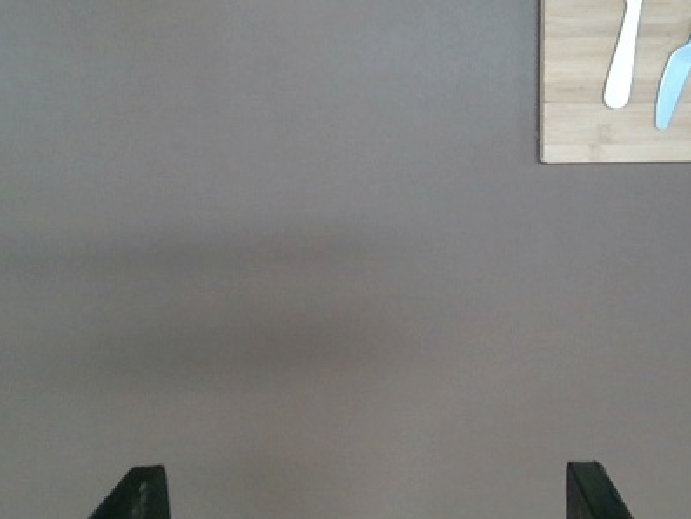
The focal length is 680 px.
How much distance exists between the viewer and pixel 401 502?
687 millimetres

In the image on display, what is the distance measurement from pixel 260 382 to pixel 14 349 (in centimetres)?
23.5

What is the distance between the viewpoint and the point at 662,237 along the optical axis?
2.037ft

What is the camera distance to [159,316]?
2.175 ft

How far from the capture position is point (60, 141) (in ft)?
2.090

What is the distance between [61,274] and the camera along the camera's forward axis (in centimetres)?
66.0

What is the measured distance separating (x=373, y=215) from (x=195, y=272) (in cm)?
17.6

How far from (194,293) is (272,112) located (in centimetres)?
18.6

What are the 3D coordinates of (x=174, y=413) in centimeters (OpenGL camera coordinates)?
(-16.4, -14.9, -68.1)

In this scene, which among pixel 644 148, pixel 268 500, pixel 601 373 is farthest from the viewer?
pixel 268 500

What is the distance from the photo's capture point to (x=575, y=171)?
2.015ft

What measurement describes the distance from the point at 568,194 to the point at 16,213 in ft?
1.690

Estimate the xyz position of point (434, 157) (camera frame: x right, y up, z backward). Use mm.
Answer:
(83, 95, -620)

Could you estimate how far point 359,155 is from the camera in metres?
0.624

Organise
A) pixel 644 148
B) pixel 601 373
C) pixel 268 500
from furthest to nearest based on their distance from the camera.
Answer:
pixel 268 500, pixel 601 373, pixel 644 148

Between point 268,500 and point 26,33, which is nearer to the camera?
point 26,33

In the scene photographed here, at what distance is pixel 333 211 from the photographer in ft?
2.083

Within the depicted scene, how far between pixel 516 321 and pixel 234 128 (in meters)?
0.323

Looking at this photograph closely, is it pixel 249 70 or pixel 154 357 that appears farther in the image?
pixel 154 357

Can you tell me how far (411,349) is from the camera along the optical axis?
0.656 m

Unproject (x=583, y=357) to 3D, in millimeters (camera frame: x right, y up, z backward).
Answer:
(235, -97, -648)

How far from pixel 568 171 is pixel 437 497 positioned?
1.145 feet
